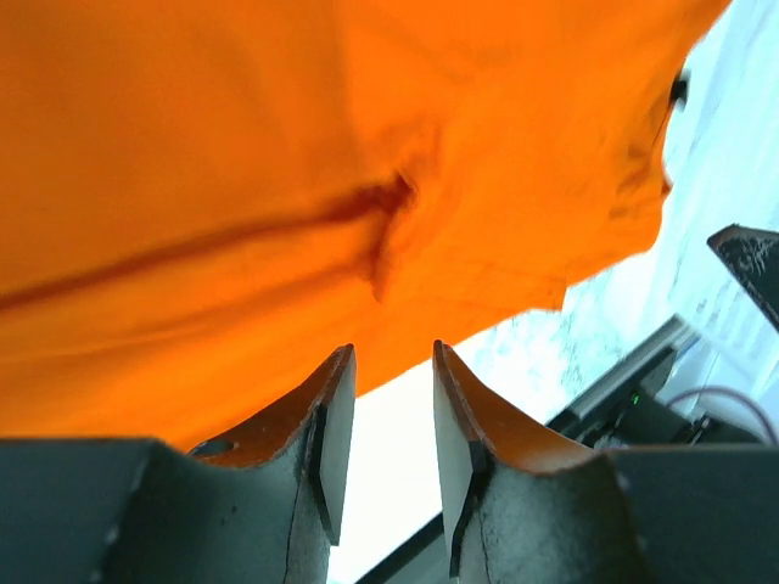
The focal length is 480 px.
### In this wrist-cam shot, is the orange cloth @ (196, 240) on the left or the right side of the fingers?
left

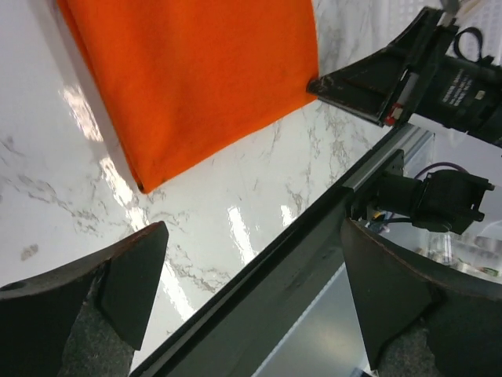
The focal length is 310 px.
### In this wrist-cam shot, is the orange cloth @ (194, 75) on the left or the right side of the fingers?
left

